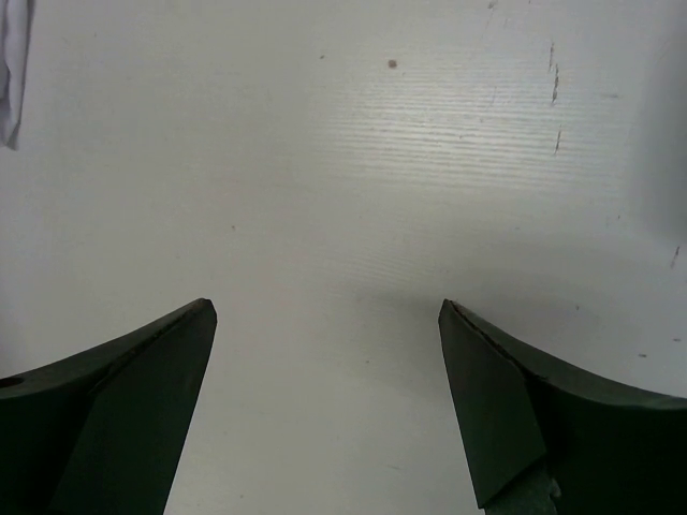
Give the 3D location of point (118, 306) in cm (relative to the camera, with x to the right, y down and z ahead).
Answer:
(-23.4, 4.4, 43.4)

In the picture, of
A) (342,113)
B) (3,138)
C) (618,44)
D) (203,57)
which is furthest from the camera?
(3,138)

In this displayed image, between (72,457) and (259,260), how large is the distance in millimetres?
298

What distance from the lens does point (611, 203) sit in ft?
0.893

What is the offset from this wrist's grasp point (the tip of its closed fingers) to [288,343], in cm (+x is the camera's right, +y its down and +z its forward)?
(-4.3, 5.4, 22.3)

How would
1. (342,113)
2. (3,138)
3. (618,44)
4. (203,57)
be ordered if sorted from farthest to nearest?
(3,138) → (203,57) → (342,113) → (618,44)

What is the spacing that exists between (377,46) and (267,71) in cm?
9.0

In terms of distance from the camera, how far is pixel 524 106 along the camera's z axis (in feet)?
0.916

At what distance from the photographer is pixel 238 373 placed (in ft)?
1.303

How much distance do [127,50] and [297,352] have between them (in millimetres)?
312

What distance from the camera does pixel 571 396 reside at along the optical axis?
69 mm

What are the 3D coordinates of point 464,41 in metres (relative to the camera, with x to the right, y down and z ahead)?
(0.082, -0.152, 0.284)

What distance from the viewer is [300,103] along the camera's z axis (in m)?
0.330

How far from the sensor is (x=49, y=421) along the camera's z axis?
0.067 m

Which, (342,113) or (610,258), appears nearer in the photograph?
(610,258)

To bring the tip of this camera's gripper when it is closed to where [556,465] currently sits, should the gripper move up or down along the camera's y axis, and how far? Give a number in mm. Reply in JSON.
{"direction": "down", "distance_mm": 17}

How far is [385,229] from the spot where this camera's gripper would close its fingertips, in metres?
0.185

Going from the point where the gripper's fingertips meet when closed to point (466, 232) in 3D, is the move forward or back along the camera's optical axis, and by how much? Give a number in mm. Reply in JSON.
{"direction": "forward", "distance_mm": 156}

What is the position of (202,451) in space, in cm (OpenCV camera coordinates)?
(-14.6, 19.3, 43.1)

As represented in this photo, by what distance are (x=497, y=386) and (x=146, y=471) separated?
0.282ft

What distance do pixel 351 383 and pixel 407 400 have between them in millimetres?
49

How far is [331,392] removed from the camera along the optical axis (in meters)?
0.367

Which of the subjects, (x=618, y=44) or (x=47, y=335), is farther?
(x=47, y=335)

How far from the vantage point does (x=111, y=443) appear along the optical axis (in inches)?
3.34

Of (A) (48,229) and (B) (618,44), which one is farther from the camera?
(A) (48,229)

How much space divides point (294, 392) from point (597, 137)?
30.8cm

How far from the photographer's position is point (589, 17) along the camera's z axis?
259 millimetres
